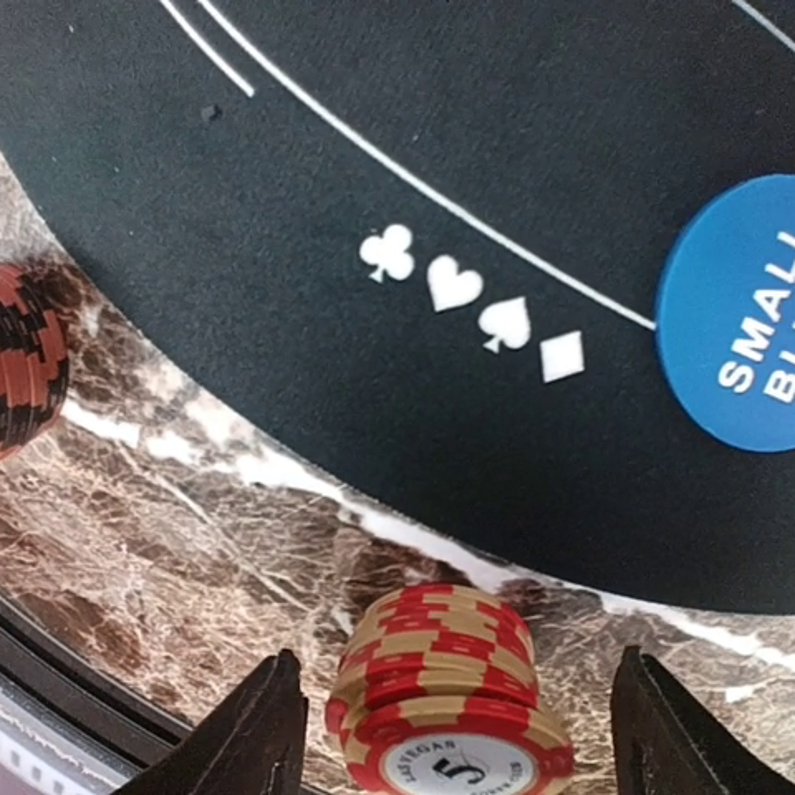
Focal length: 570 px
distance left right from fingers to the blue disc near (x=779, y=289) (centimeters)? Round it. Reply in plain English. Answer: Compared with the fingertips, the blue disc near (x=779, y=289) sits off to the side by 5 cm to the right.
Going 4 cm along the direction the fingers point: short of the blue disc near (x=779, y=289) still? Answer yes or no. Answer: No.
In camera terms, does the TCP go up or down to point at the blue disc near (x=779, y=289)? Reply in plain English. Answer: To face the blue disc near (x=779, y=289) head-on, the arm should shift in its camera frame up.
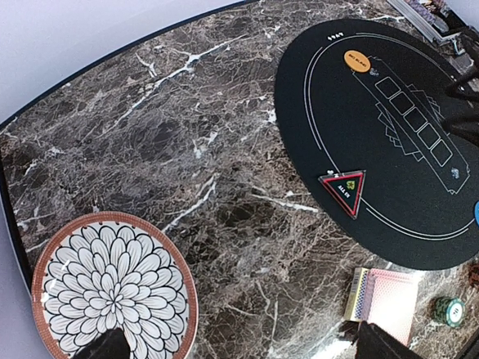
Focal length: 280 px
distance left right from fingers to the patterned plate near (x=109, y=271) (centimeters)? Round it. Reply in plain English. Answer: Compared with the fingertips, the patterned plate near (x=109, y=271) sits off to the side by 15 cm to the left.
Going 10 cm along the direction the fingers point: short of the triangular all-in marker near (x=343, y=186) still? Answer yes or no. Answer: Yes.
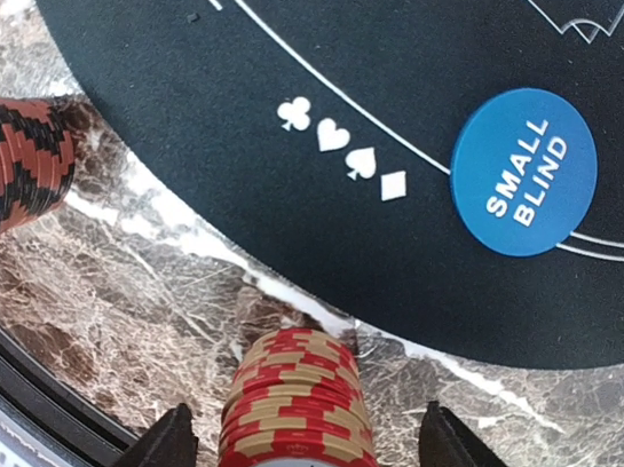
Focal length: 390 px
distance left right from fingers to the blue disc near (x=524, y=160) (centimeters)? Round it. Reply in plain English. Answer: Compared with the fingertips, the blue disc near (x=524, y=160) sits off to the side by 6 cm to the right.
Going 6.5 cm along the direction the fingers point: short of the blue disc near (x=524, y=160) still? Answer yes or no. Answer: No.
